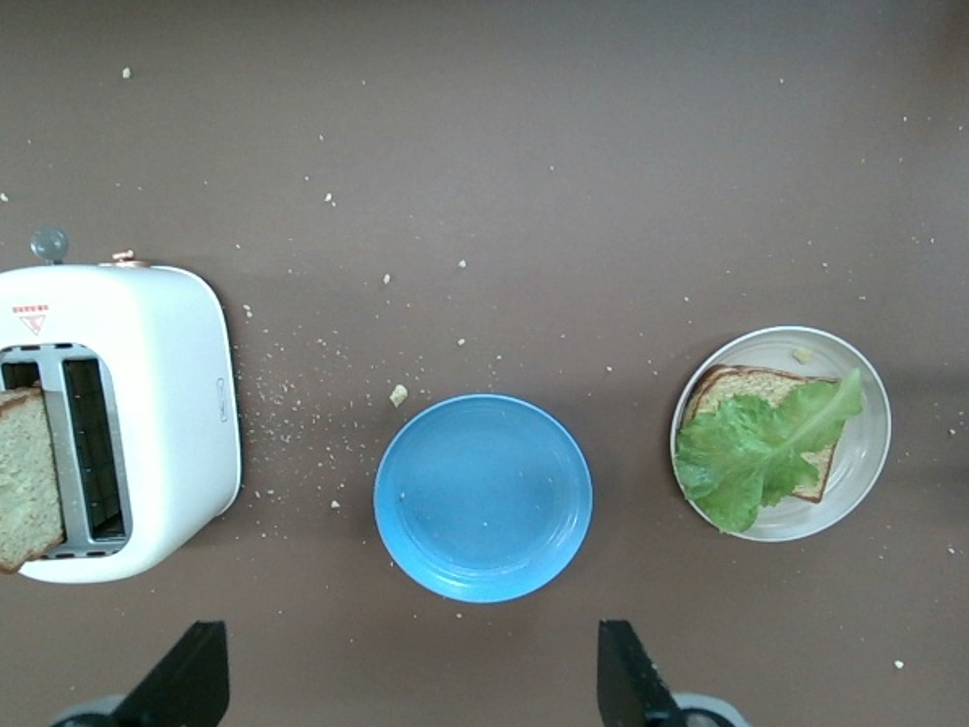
Determine the lateral and vertical displacement of the end effector required to align it with the toaster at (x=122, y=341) in the gripper's own frame. Tell me briefly.

Just 0.208 meters to the left and 0.076 meters up.

What side-to-side motion aligns the claw with the blue plate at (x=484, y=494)? Tell me briefly.

0.037 meters to the right.

What distance along the pointing axis separates the jaws from the blue plate? Tell me briefly.

Looks like 0.418 meters.

How far in the gripper's pointing direction does the toaster lie beyond the fingertips? Tell me briefly.

Close to 0.254 meters.

